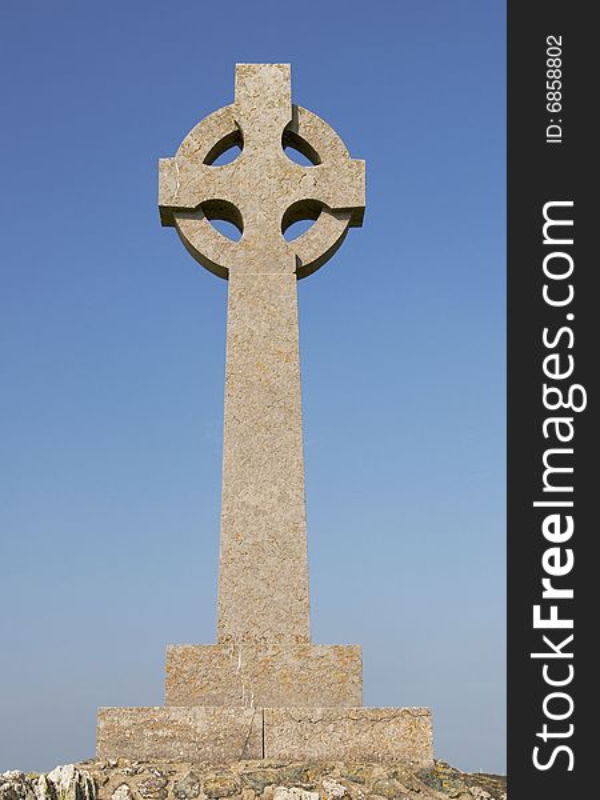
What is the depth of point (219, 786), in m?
7.46
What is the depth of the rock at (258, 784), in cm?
753.9
